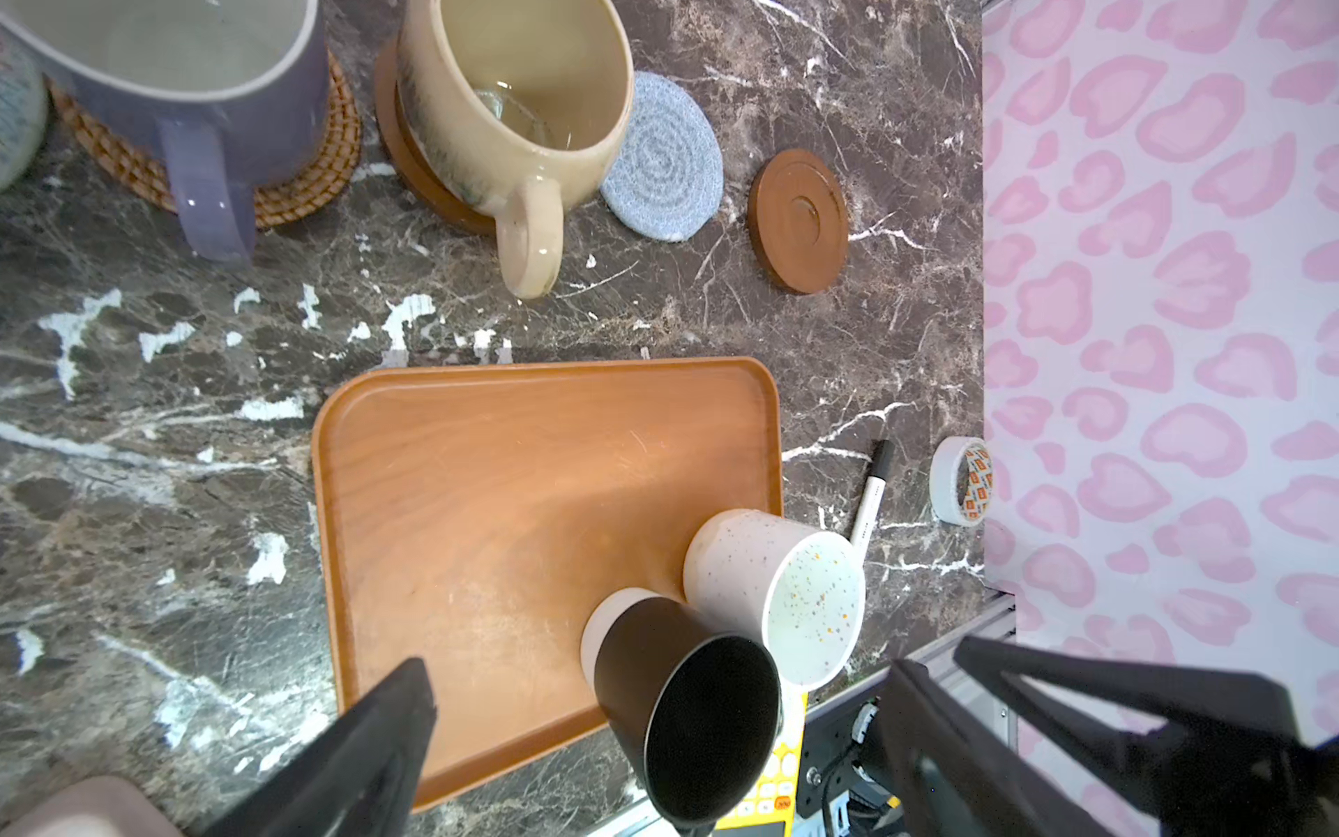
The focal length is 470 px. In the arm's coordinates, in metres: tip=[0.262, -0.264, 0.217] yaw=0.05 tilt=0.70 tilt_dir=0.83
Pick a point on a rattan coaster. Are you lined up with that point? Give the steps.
Rattan coaster: at (311, 182)
Where the gripper would land if lowered vertically: (462, 516)
Gap right in the image ≈ -0.070 m
Gap up in the image ≈ 0.160 m
Image right, in the arm's axes = (cos(yaw), sin(yaw)) = (cos(0.05), sin(0.05)) = (0.999, 0.050)
Image up, in the arm's axes = (-sin(yaw), cos(yaw)) = (-0.050, 0.999)
Move = gap right * image right + gap up * image up = -0.070 * (0.999, 0.050) + 0.160 * (-0.050, 0.999) = (-0.078, 0.156) m
Goal = tip + move = (0.262, -0.264) + (-0.078, 0.156) = (0.184, -0.108) m
Length of the move = sqrt((-0.078)^2 + 0.156^2) = 0.174 m
Lined up (within 0.02 m)? 0.174 >= 0.02, so no
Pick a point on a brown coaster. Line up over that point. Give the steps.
Brown coaster: at (405, 162)
Where the gripper would land if lowered vertically: (462, 516)
Gap right in the image ≈ -0.030 m
Gap up in the image ≈ 0.177 m
Image right, in the arm's axes = (cos(yaw), sin(yaw)) = (cos(0.05), sin(0.05)) = (0.999, 0.050)
Image up, in the arm's axes = (-sin(yaw), cos(yaw)) = (-0.050, 0.999)
Move = gap right * image right + gap up * image up = -0.030 * (0.999, 0.050) + 0.177 * (-0.050, 0.999) = (-0.039, 0.175) m
Goal = tip + move = (0.262, -0.264) + (-0.039, 0.175) = (0.223, -0.089) m
Length of the move = sqrt((-0.039)^2 + 0.175^2) = 0.179 m
Already lined up (within 0.02 m)? 0.179 >= 0.02, so no
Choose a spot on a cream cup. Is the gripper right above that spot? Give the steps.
Cream cup: at (522, 102)
Where the gripper would land if lowered vertically: (462, 516)
Gap right in the image ≈ 0.029 m
Gap up in the image ≈ 0.223 m
Image right, in the arm's axes = (cos(yaw), sin(yaw)) = (cos(0.05), sin(0.05)) = (0.999, 0.050)
Image up, in the arm's axes = (-sin(yaw), cos(yaw)) = (-0.050, 0.999)
Move = gap right * image right + gap up * image up = 0.029 * (0.999, 0.050) + 0.223 * (-0.050, 0.999) = (0.018, 0.224) m
Goal = tip + move = (0.262, -0.264) + (0.018, 0.224) = (0.280, -0.040) m
Length of the move = sqrt(0.018^2 + 0.224^2) = 0.225 m
Lined up (within 0.02 m)? 0.225 >= 0.02, so no
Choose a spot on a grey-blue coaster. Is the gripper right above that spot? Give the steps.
Grey-blue coaster: at (663, 155)
Where the gripper would land if lowered vertically: (462, 516)
Gap right in the image ≈ 0.129 m
Gap up in the image ≈ 0.223 m
Image right, in the arm's axes = (cos(yaw), sin(yaw)) = (cos(0.05), sin(0.05)) = (0.999, 0.050)
Image up, in the arm's axes = (-sin(yaw), cos(yaw)) = (-0.050, 0.999)
Move = gap right * image right + gap up * image up = 0.129 * (0.999, 0.050) + 0.223 * (-0.050, 0.999) = (0.118, 0.229) m
Goal = tip + move = (0.262, -0.264) + (0.118, 0.229) = (0.380, -0.035) m
Length of the move = sqrt(0.118^2 + 0.229^2) = 0.258 m
Lined up (within 0.02 m)? 0.258 >= 0.02, so no
